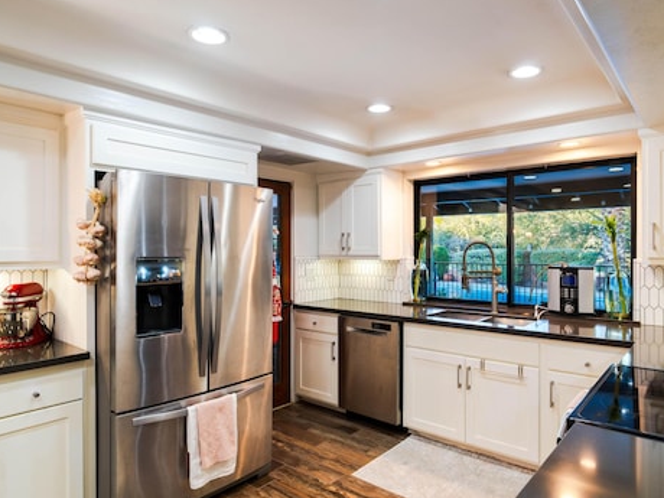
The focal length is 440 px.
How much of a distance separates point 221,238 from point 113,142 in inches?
29.2

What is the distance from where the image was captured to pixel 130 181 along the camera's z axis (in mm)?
2251

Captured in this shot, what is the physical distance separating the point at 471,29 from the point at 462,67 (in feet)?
1.43

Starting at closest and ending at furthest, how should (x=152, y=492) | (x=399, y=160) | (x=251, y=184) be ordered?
(x=152, y=492)
(x=251, y=184)
(x=399, y=160)

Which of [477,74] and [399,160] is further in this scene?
[399,160]

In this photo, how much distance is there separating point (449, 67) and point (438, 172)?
151cm

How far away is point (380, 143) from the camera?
370 centimetres

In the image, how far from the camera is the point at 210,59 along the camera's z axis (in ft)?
8.09

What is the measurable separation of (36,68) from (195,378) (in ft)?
5.61

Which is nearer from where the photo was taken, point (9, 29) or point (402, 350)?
point (9, 29)

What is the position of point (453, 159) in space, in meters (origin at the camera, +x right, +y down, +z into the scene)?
(1.00, -0.72, 3.48)

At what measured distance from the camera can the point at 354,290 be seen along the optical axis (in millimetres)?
4457

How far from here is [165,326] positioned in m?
2.43

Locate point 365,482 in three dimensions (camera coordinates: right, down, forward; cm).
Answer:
(22, 147, 272)

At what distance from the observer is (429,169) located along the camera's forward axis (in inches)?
154

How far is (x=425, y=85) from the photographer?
109 inches

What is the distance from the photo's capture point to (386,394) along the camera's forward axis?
3.45 meters

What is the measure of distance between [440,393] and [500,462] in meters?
0.59

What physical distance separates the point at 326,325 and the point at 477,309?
4.28 feet

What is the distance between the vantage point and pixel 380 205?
3.87 m

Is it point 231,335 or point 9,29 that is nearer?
point 9,29

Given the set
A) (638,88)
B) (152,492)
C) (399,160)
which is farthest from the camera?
(399,160)

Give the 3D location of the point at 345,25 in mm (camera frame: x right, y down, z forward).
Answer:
(70, -1040, 2039)
